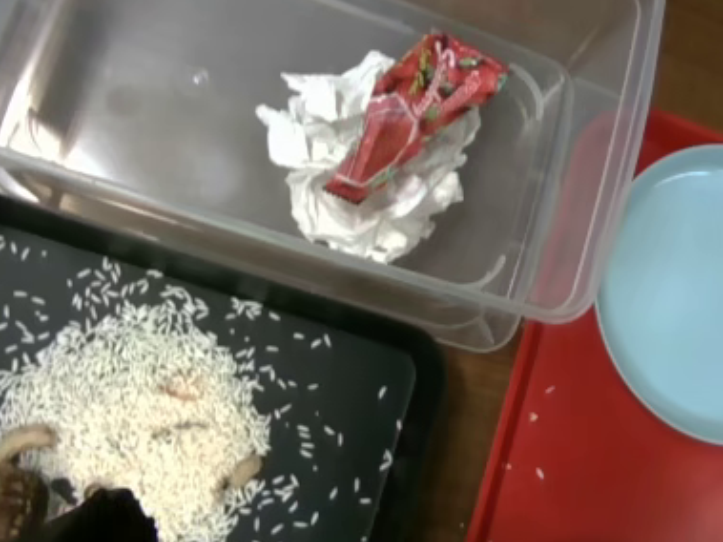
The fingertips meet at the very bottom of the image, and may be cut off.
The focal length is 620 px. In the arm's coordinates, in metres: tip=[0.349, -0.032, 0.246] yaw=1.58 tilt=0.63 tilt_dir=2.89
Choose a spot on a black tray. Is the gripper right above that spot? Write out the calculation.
Black tray: at (353, 352)
Going straight down, the gripper lands at: (361, 431)
Gap right in the picture ≈ -0.006 m
Gap up in the picture ≈ 0.043 m
Picture right, in the arm's axes = (cos(yaw), sin(yaw)) = (cos(1.58), sin(1.58)) = (-0.009, 1.000)
Picture up, in the arm's axes = (-sin(yaw), cos(yaw)) = (-1.000, -0.009)
Move = gap right * picture right + gap up * picture up = -0.006 * (-0.009, 1.000) + 0.043 * (-1.000, -0.009) = (-0.043, -0.006) m
Goal = tip + move = (0.349, -0.032) + (-0.043, -0.006) = (0.306, -0.038) m
Length of the move = sqrt((-0.043)^2 + (-0.006)^2) = 0.043 m
Lined up (within 0.02 m)? 0.043 >= 0.02, so no
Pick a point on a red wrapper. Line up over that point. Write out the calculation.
Red wrapper: at (445, 79)
Going straight down, the gripper lands at: (361, 431)
Gap right in the picture ≈ 0.038 m
Gap up in the picture ≈ 0.194 m
Picture right, in the arm's axes = (cos(yaw), sin(yaw)) = (cos(1.58), sin(1.58)) = (-0.009, 1.000)
Picture up, in the arm's axes = (-sin(yaw), cos(yaw)) = (-1.000, -0.009)
Move = gap right * picture right + gap up * picture up = 0.038 * (-0.009, 1.000) + 0.194 * (-1.000, -0.009) = (-0.194, 0.036) m
Goal = tip + move = (0.349, -0.032) + (-0.194, 0.036) = (0.155, 0.004) m
Length of the move = sqrt((-0.194)^2 + 0.036^2) = 0.197 m
Already lined up (within 0.02 m)? 0.197 >= 0.02, so no
